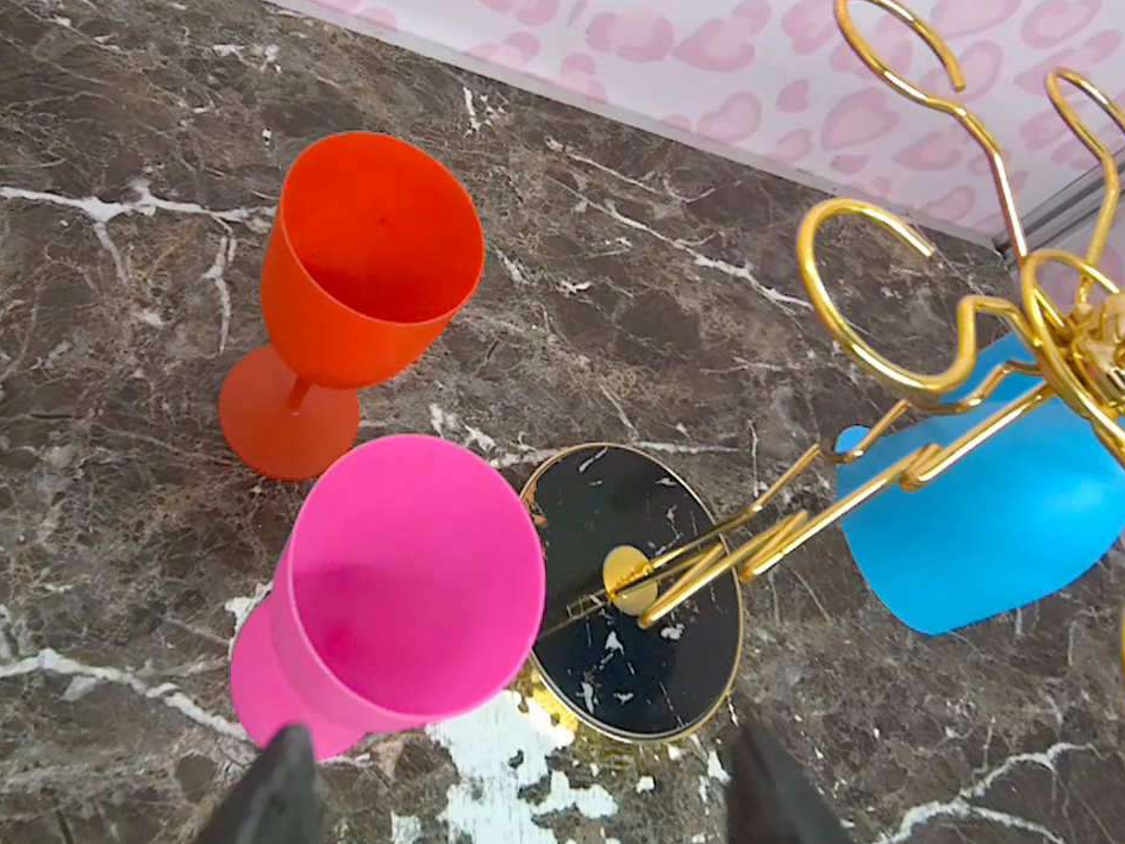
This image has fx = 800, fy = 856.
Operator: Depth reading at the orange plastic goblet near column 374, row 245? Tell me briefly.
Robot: Roughly 36.7 cm.
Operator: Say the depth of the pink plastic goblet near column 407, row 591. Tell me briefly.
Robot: 32.7 cm or so.
